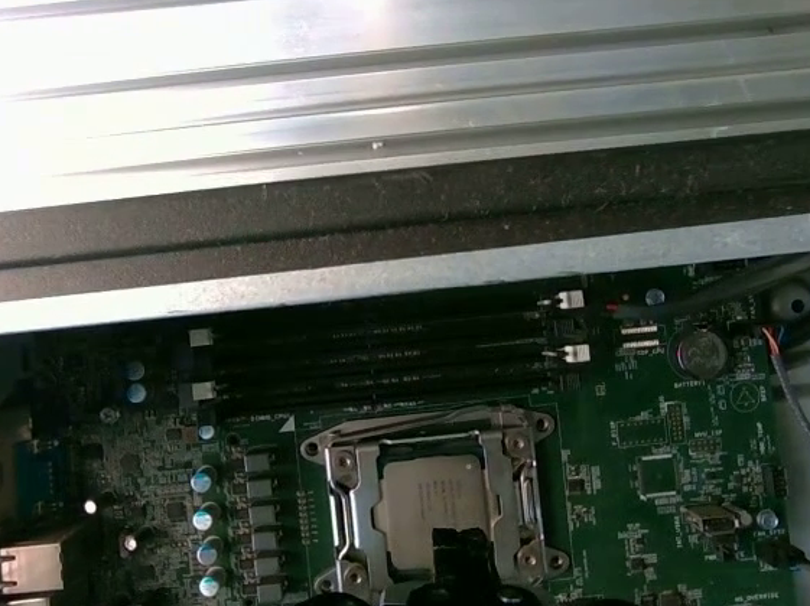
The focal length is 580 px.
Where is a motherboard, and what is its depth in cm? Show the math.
Location: (257, 460)
Endpoints: (16, 450), (776, 450)
Size in pixels = 776 - 16 = 760 px
Real size ≈ 30.6 cm
Distance = focal length · real size / size in pixels = 580 · 30.6 / 760 = 23.4 cm
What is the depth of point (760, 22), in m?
0.260
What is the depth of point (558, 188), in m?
0.085
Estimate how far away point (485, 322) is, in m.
0.232
